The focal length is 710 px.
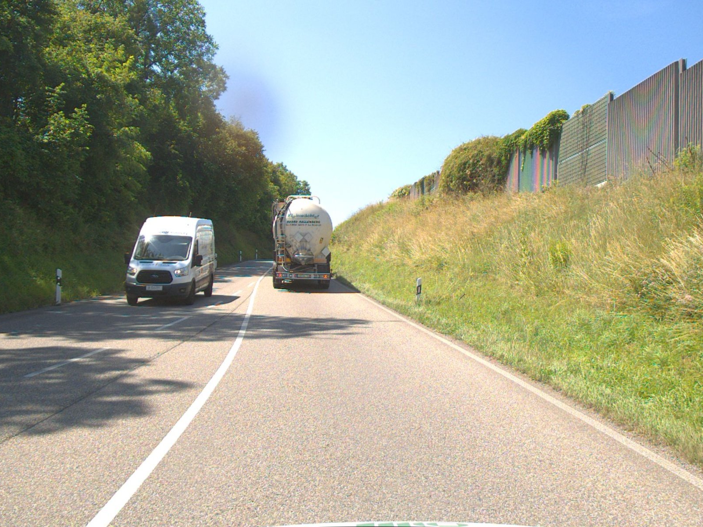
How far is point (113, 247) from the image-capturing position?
3242cm

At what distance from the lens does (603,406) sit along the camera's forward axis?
730 cm

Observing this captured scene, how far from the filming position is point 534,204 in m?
25.9

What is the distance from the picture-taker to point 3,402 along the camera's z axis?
8164mm

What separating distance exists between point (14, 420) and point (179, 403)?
159 cm

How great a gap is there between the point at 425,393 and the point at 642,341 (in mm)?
4192

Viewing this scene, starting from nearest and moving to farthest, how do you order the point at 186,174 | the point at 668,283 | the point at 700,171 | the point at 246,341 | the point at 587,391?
1. the point at 587,391
2. the point at 668,283
3. the point at 246,341
4. the point at 700,171
5. the point at 186,174

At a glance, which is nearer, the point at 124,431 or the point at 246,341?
the point at 124,431

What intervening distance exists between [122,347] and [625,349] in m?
8.41

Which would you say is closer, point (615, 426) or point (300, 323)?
point (615, 426)

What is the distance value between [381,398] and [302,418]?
4.27 ft

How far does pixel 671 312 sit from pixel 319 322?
834 cm

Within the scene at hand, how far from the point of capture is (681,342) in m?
9.67

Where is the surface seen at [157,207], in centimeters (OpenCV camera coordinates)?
(-1314, -366, 4867)

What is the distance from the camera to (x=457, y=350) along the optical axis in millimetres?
11843

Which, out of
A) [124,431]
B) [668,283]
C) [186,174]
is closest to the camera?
[124,431]

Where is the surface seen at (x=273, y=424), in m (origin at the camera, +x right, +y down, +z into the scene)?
(-0.74, 1.47, 6.83)

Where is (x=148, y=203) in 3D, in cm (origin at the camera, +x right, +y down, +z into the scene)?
(-1454, -413, 5132)

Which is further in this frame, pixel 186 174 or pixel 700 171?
pixel 186 174

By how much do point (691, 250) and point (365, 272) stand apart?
87.1 ft

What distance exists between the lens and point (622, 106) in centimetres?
2536

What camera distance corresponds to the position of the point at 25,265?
23.1 m

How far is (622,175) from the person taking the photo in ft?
71.5
